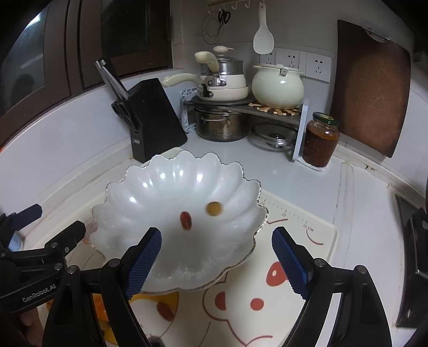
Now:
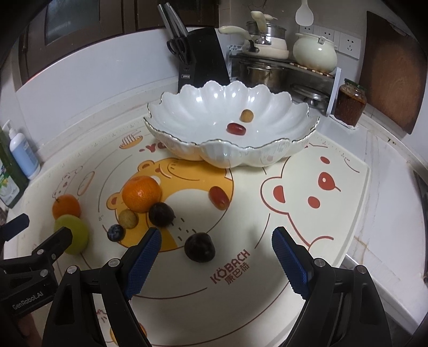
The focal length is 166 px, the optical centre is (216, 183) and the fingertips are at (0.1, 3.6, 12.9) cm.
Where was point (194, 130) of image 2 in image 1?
[144, 223]
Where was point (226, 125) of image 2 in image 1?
[179, 213]
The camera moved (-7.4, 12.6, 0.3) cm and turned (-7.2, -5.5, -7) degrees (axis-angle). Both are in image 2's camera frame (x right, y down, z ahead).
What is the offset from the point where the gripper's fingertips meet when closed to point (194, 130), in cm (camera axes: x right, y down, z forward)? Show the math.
Match in image 1: (144, 223)
Lens distortion: too large to triangulate
Depth by eye ~ 29.5 cm
Right of the camera ~ -4.2 cm
Down from the camera ~ -9.9 cm
Offset = (right, down, depth) - fingertips = (-4.2, -9.9, 29.5) - (0.1, 3.6, 12.9) = (-4.3, -13.5, 16.6) cm
If I closed now, would that point be between the fingertips? no
